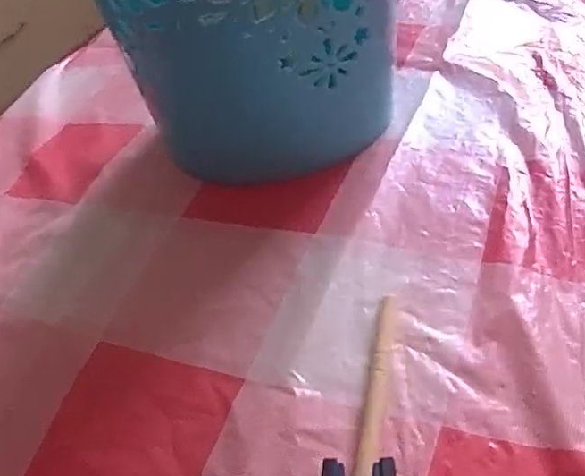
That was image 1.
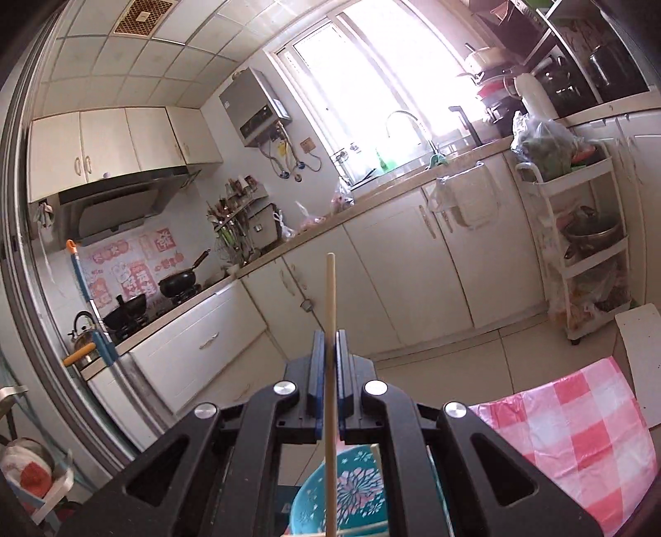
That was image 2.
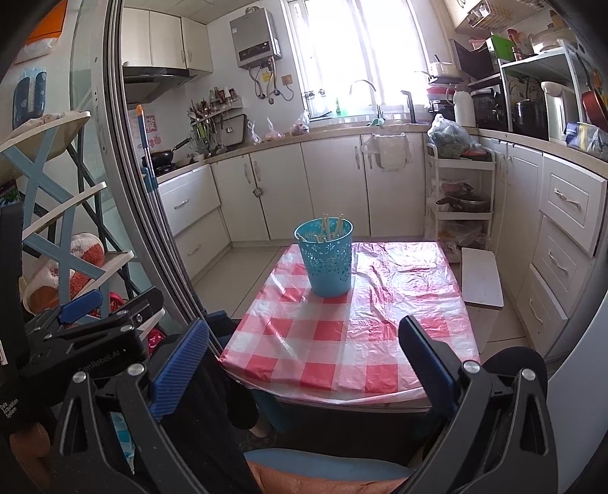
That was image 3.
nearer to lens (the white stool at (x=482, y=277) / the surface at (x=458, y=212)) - the white stool at (x=482, y=277)
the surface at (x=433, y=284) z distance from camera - 49.9 cm
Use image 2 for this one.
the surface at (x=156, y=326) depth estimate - 90.5 cm
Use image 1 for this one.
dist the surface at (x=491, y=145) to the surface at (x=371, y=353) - 10.3 cm
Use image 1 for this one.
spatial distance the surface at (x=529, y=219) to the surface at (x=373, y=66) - 7.6 cm
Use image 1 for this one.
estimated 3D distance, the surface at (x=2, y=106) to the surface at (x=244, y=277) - 127.8 cm
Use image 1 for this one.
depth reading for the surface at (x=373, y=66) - 19.0 cm
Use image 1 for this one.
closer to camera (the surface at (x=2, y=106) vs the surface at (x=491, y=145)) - the surface at (x=491, y=145)
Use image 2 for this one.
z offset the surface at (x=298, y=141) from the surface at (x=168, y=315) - 53.8 cm
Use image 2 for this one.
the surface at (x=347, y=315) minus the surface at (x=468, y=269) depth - 31.2 cm
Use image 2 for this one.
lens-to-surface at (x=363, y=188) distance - 149.9 cm
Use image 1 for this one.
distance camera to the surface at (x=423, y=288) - 15.9 cm
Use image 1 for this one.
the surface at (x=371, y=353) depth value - 14.6 cm
